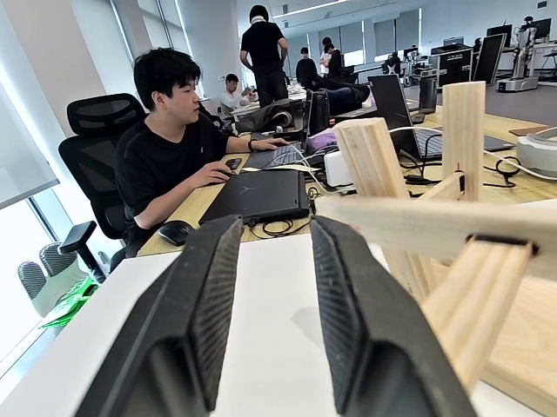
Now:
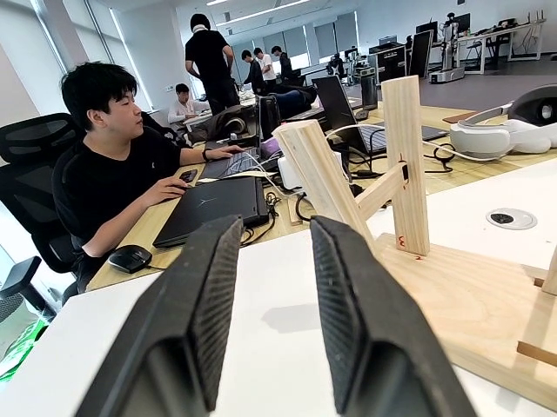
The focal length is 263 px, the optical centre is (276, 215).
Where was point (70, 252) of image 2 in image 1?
[123, 221]
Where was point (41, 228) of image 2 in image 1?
[99, 197]
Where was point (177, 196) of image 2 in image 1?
[222, 181]
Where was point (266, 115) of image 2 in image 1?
[316, 110]
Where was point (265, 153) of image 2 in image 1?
[309, 148]
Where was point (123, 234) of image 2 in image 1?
[171, 211]
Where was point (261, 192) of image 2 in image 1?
[303, 186]
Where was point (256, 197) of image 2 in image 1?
[298, 190]
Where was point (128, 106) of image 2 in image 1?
[189, 93]
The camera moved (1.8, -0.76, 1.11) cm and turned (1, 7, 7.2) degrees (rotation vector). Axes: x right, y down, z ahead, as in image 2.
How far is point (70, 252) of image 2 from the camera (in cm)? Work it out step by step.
Same point in image 1: (123, 221)
Lens distortion: small
Without the rotation = (123, 221) rotated by (-1, -7, -7.2) degrees = (79, 249)
Shift in x = 79 − 70 = 9 px, too small to triangulate
Depth ≈ 111.0 cm
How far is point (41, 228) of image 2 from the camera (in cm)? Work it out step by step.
Same point in image 1: (99, 197)
Lens distortion: small
Without the rotation = (99, 197) rotated by (-1, -7, -7.2) degrees = (47, 227)
Shift in x = 47 − 41 = 6 px, too small to triangulate
Depth ≈ 109.0 cm
